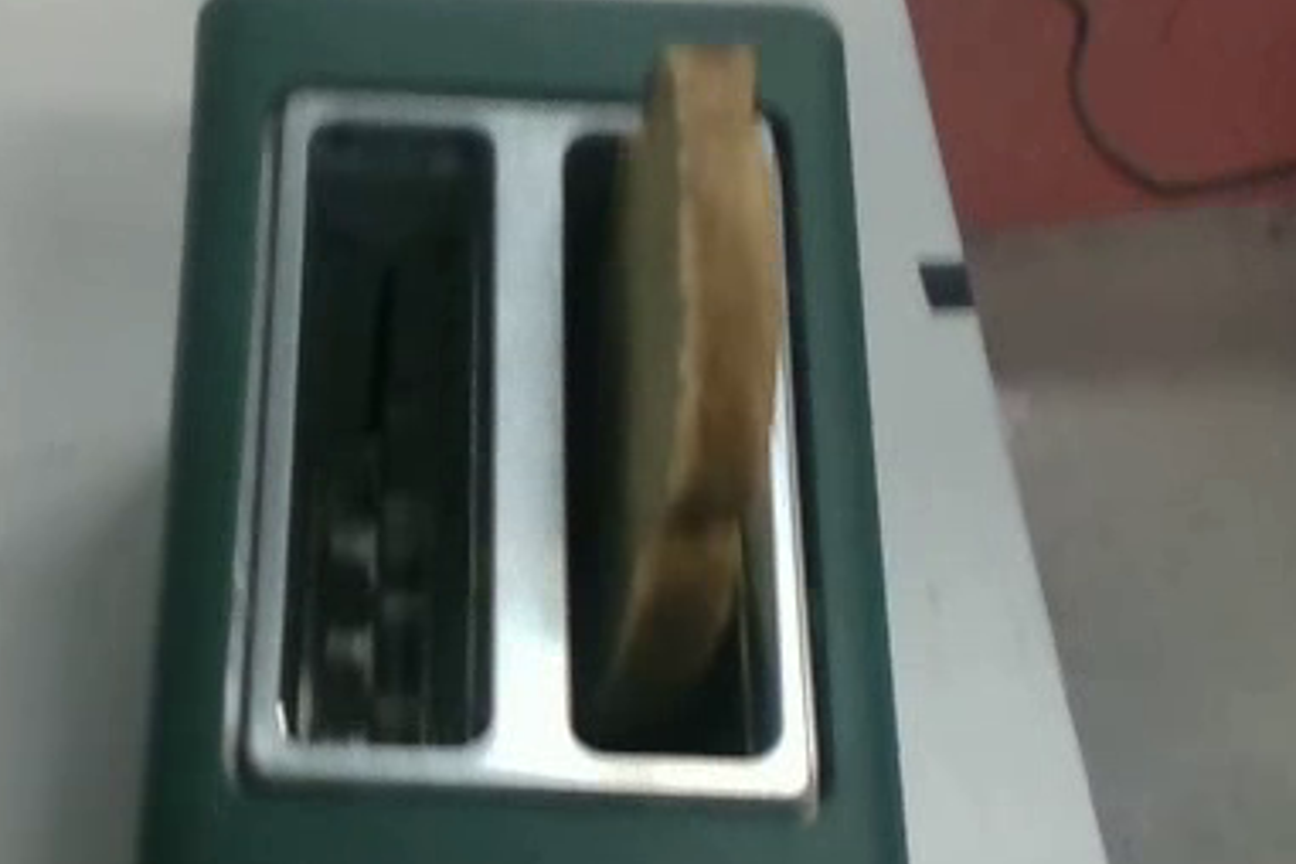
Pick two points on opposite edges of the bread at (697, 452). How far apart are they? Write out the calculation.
True size: about 10.8 cm
Opposite edges: (691, 687), (710, 45)
Apparent size = sqrt((710 - 691)^2 + (687 - 45)^2) = 642 px
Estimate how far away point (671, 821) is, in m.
0.33
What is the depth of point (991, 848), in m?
0.51
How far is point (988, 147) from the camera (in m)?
1.33
